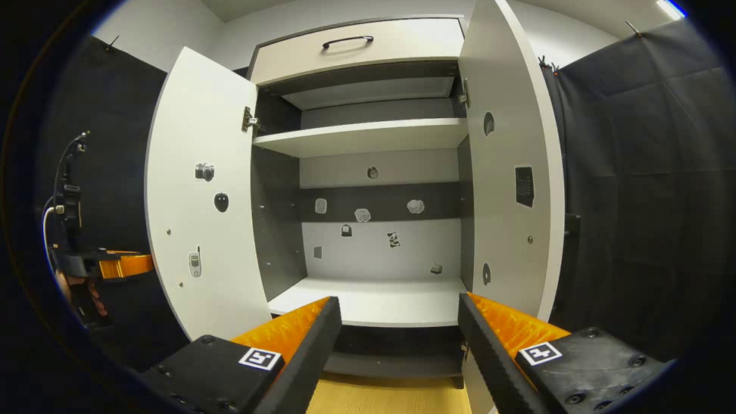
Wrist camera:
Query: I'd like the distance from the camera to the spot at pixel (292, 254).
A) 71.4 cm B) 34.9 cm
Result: A
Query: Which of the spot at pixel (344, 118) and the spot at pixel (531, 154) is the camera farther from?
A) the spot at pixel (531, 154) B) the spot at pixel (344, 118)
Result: B
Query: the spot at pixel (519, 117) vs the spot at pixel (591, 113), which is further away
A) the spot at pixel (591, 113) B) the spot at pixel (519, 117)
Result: A
